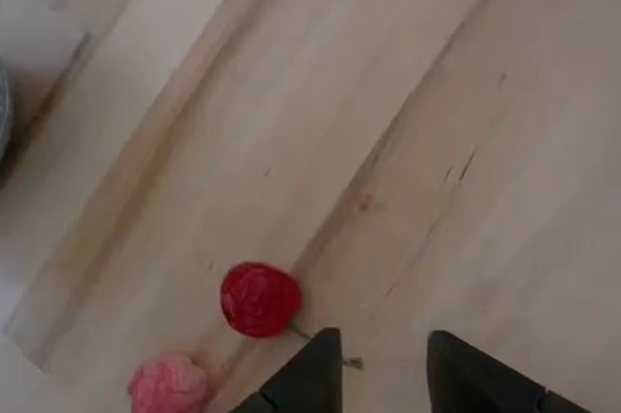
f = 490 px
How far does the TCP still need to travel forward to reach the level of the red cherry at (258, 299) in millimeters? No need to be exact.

49 mm

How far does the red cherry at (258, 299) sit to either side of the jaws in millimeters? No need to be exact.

left by 37 mm

